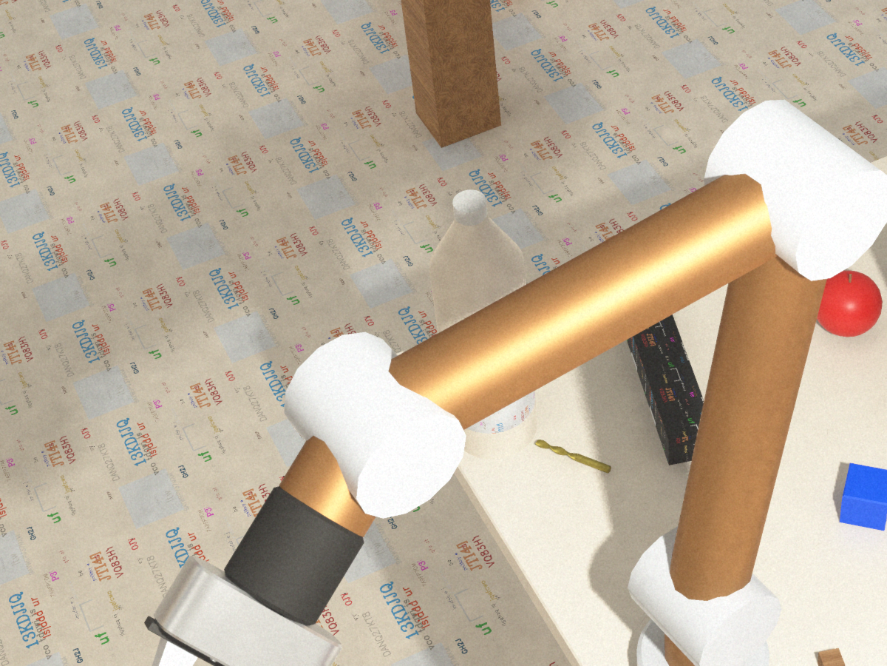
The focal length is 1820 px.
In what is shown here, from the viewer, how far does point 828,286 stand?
6.102ft

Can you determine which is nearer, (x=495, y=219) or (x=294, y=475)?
(x=294, y=475)

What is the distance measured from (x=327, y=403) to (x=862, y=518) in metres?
0.688

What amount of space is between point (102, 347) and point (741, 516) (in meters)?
1.750

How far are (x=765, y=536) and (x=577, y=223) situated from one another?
140.9cm

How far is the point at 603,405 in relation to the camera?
185.7 cm

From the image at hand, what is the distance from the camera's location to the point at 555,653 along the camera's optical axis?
8.229ft

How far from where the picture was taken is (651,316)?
1.241 m

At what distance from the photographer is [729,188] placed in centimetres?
123.9

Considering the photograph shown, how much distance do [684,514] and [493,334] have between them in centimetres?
32.3

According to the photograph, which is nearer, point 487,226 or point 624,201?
point 487,226

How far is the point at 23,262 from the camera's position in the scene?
314.4 centimetres

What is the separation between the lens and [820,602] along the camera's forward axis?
1.672 meters

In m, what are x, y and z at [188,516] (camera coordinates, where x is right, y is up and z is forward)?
(-0.382, -0.275, 2.731)

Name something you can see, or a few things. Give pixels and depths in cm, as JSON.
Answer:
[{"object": "box", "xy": [669, 388], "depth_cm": 181.3}]

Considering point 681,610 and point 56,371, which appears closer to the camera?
point 681,610

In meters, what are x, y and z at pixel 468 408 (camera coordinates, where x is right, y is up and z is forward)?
(0.017, -0.051, 1.235)

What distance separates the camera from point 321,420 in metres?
1.234
